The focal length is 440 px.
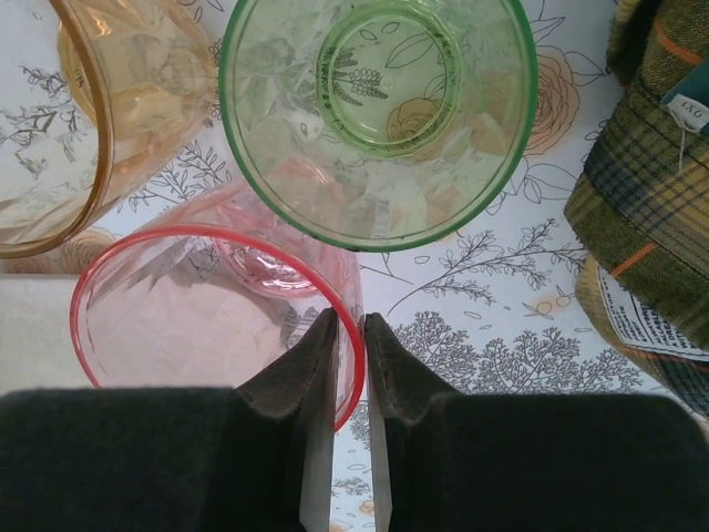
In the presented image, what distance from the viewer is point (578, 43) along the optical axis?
156 mm

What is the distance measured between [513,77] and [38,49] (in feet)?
0.623

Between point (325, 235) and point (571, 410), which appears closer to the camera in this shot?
point (571, 410)

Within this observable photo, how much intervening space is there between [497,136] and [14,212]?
0.136 metres

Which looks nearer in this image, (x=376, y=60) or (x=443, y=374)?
(x=376, y=60)

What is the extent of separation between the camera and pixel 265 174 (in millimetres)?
114

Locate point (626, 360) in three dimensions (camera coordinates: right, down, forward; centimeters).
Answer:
(13.3, 4.8, 21.3)

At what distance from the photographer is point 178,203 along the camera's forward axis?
0.202m

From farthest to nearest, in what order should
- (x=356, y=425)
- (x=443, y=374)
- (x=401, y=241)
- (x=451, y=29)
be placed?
(x=356, y=425), (x=443, y=374), (x=451, y=29), (x=401, y=241)

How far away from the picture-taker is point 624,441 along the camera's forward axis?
33 mm

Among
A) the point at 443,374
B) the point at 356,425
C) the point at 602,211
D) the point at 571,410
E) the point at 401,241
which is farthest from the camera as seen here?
the point at 356,425

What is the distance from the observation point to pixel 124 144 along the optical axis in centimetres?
10.5

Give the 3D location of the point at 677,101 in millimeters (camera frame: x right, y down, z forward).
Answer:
(84, -43, 113)

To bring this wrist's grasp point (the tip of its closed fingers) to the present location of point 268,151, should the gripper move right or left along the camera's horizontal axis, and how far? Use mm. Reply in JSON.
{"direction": "left", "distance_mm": 22}

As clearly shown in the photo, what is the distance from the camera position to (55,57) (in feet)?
0.587

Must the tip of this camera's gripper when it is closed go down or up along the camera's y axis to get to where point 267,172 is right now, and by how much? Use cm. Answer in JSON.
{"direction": "up", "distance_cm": 4.3}

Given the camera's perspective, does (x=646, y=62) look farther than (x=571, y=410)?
Yes

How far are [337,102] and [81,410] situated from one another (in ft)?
0.526

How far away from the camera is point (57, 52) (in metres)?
0.178

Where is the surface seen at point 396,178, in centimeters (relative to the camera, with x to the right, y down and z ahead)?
(1.6, -3.6, 18.3)

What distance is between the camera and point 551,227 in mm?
188

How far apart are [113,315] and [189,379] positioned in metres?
0.034

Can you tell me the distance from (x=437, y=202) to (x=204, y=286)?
10.3cm

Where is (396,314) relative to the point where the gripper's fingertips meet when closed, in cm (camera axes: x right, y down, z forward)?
(2.1, 0.6, 6.7)

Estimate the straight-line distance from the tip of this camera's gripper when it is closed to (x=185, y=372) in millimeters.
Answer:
61

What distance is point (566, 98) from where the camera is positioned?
0.164 m

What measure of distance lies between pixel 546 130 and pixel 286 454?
0.535 feet
